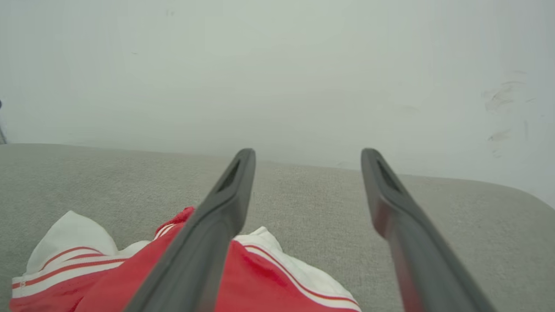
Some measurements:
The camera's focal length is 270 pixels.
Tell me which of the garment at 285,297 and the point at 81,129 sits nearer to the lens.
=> garment at 285,297
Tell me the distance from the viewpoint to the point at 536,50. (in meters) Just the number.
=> 0.461
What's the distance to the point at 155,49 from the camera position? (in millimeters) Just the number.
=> 634
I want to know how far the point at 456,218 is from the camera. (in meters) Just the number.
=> 0.326
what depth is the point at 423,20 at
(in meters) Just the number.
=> 0.486
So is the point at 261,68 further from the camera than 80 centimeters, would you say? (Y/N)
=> N
